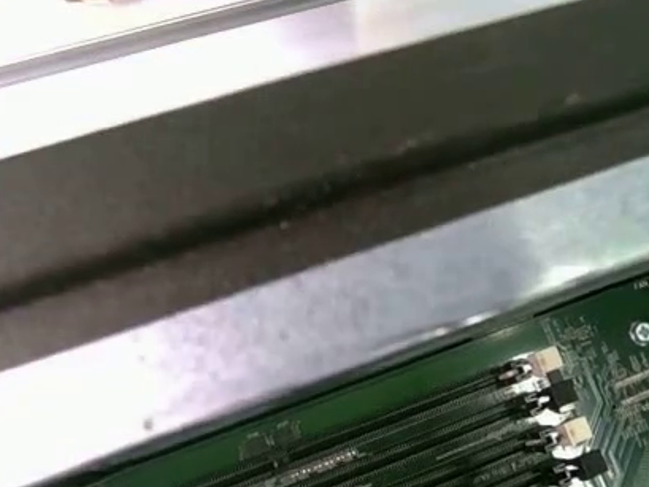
(1) Give me the depth of point 430,413.
Solution: 7.0 in
(2) Camera distance of point 445,451?
Solution: 6.9 in
(3) How far apart, point to point, are point 40,16 and point 499,349?
Solution: 7.8 in
